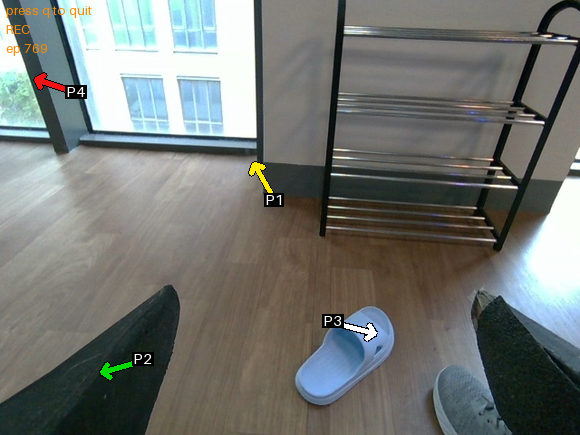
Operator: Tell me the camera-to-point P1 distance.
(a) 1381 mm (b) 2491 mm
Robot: a
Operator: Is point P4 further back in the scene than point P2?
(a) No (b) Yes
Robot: b
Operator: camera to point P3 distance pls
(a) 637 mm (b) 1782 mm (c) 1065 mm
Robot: a
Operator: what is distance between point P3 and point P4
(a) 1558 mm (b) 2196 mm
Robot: a
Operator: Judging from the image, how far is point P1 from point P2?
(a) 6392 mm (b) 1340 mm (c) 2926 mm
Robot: b
